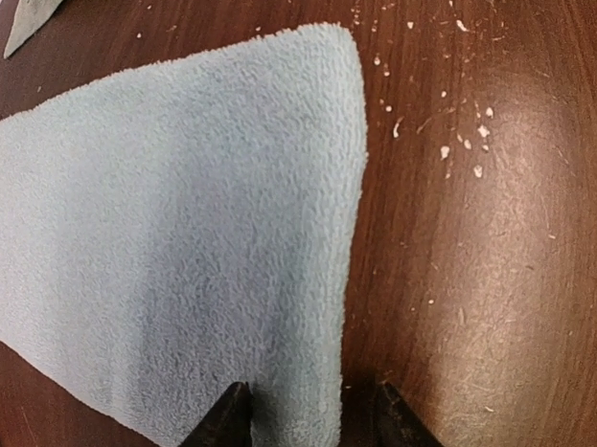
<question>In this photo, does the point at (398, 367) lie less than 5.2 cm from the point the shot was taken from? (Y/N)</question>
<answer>N</answer>
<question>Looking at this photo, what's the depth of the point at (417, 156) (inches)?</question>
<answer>That's 4.0 in.</answer>
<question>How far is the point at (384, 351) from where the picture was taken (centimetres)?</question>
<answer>The depth is 10.0 cm.</answer>
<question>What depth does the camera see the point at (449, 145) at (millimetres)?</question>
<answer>It's 100 mm away.</answer>
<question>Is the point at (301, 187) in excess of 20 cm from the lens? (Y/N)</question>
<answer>N</answer>
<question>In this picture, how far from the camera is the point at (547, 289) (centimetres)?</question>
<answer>Its depth is about 8.6 cm.</answer>
